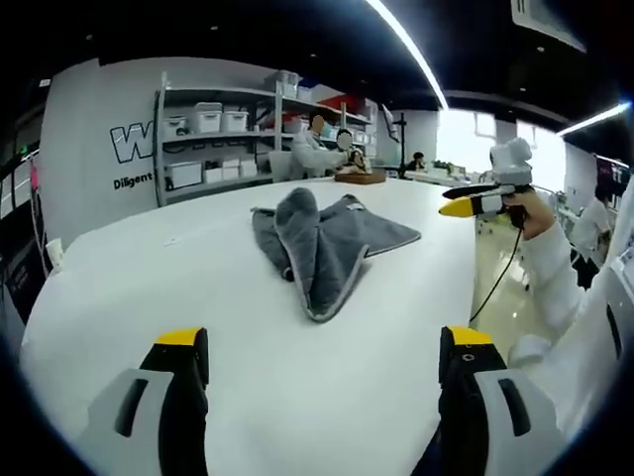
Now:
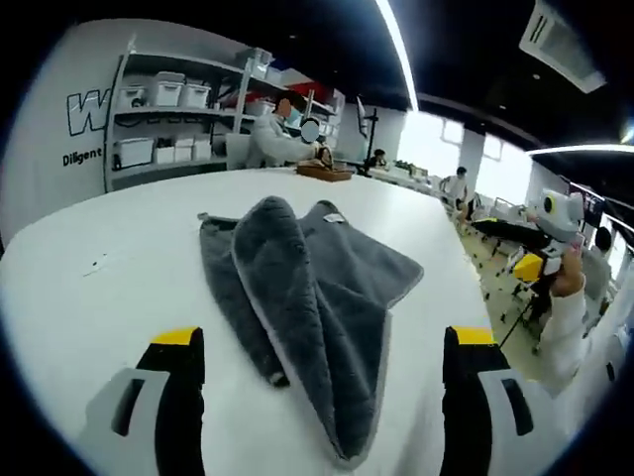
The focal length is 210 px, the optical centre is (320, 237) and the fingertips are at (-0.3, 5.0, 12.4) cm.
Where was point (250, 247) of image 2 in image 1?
[284, 218]
